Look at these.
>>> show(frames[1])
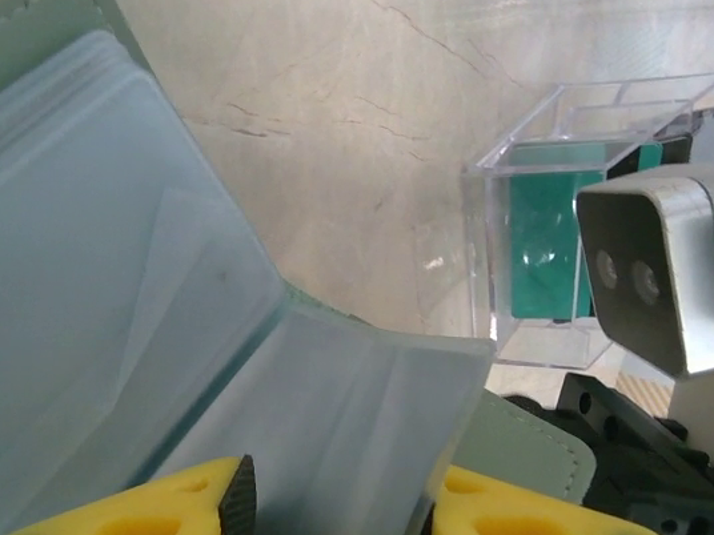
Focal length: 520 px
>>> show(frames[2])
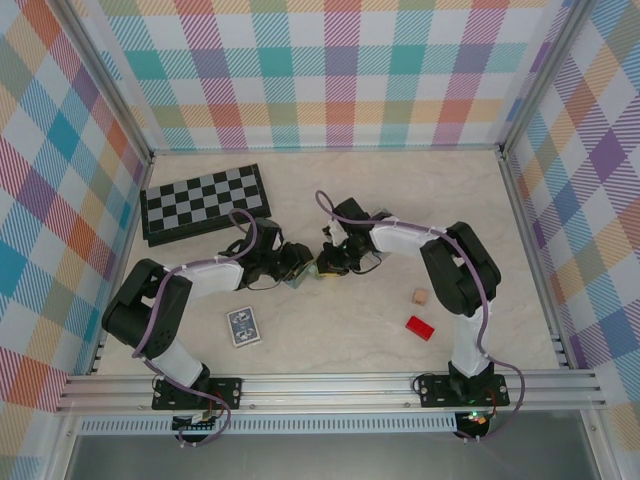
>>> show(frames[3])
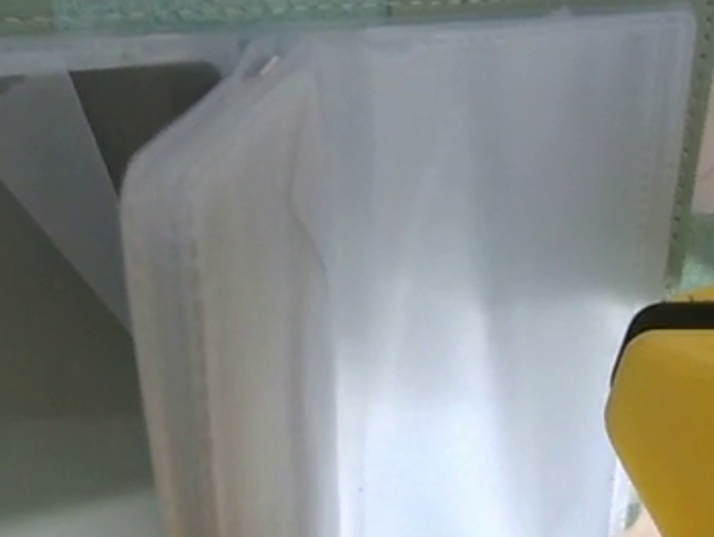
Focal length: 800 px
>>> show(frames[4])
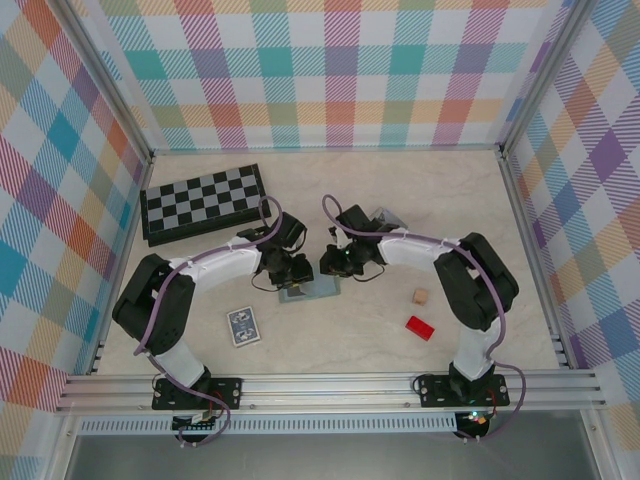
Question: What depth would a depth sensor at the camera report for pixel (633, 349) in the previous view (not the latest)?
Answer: About 10.0cm.

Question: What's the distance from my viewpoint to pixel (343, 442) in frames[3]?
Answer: About 13.0cm.

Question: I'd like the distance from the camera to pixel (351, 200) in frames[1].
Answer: About 15.5cm.

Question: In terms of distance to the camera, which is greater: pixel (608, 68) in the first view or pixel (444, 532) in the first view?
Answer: Pixel (608, 68) in the first view.

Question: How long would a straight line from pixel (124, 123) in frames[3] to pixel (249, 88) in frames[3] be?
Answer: About 1.7cm.

